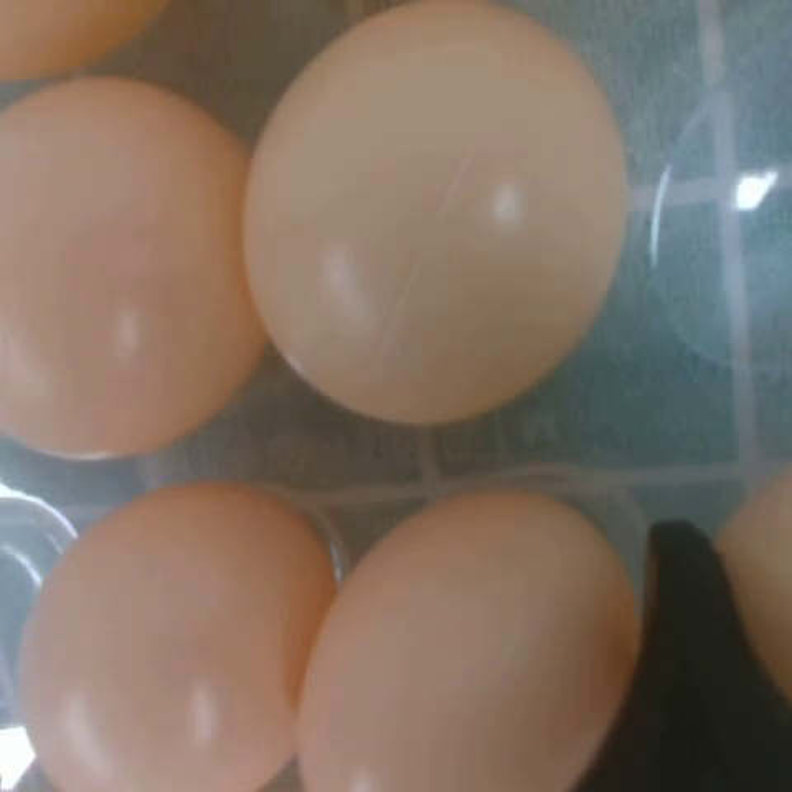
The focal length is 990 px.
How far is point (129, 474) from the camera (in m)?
0.167
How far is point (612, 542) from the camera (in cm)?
14.6
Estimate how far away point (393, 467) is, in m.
0.153
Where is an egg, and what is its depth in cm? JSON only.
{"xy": [438, 198], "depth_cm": 10.6}
